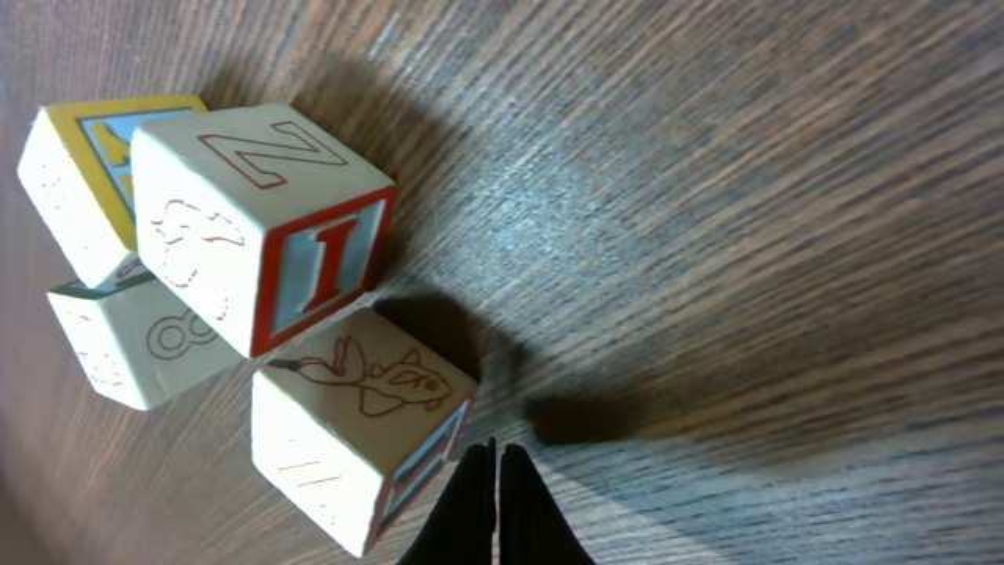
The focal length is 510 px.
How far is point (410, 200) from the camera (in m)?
0.094
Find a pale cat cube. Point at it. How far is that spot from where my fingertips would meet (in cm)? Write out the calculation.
Where the fingertips would meet: pixel (496, 468), depth ≈ 9.5 cm
Pale cat cube: pixel (361, 399), depth ≈ 8.9 cm
Ahead = object depth − fingertip depth = 8.9 − 9.5 = -0.6 cm
Right of the fingertips ≈ -2.4 cm
Down from the fingertips ≈ -1.4 cm
Total distance = √(ahead² + right² + down²) = √((-0.6)² + (-2.4)² + (-1.4)²) = 2.8 cm
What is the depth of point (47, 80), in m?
0.148
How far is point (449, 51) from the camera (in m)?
0.078
